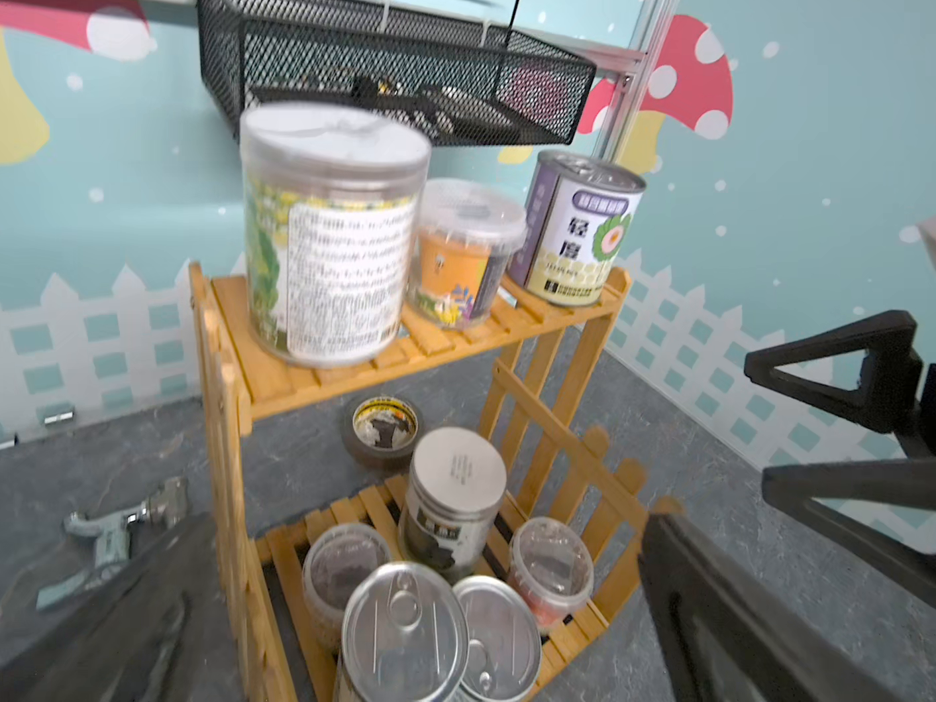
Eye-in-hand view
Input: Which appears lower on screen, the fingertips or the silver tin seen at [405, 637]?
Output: The silver tin seen at [405, 637]
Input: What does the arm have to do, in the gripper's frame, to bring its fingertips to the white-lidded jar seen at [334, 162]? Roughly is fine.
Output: Left 34 millimetres, up 53 millimetres, forward 110 millimetres
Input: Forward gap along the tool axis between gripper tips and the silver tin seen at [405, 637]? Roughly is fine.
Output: About 82 millimetres
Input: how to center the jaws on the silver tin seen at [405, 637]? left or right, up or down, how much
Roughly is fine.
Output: Left 10 millimetres, down 194 millimetres
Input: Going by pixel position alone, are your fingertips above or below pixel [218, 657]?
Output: Above
